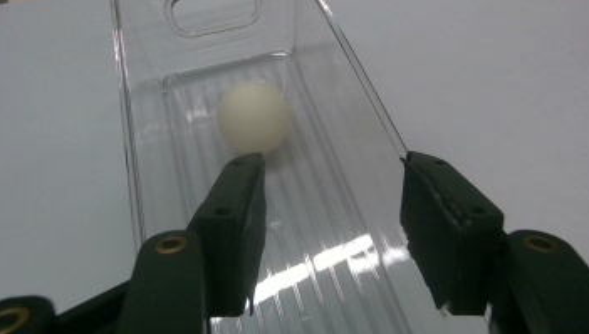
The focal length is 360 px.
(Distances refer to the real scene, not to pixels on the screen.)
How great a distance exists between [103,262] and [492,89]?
0.258 metres

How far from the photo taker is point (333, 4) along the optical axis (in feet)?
0.917

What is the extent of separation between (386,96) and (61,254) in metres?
0.209

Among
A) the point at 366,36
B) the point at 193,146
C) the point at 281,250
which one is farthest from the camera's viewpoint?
the point at 366,36

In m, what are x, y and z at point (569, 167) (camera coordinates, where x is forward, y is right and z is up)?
(0.212, 0.163, 0.000)

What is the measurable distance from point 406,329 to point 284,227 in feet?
0.251

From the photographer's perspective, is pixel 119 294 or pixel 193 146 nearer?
pixel 119 294

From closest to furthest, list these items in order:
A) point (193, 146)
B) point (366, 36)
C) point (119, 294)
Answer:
point (119, 294) < point (193, 146) < point (366, 36)

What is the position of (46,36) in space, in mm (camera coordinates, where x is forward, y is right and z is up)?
(264, -183, 96)

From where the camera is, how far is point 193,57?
0.804 feet

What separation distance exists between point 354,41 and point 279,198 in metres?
0.134

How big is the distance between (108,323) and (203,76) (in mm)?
201

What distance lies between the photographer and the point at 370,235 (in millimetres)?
192

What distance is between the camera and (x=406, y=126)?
0.225m

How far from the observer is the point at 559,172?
0.691 ft

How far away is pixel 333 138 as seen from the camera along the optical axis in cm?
22.1

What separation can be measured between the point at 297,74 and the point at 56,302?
0.187 meters

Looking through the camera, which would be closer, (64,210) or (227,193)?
(227,193)

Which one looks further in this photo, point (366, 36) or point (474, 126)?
point (366, 36)

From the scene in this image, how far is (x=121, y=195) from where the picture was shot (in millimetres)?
205

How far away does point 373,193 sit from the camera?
0.203 m

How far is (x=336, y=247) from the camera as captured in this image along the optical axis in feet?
0.621

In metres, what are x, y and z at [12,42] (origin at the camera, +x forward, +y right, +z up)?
(0.261, -0.204, 0.090)
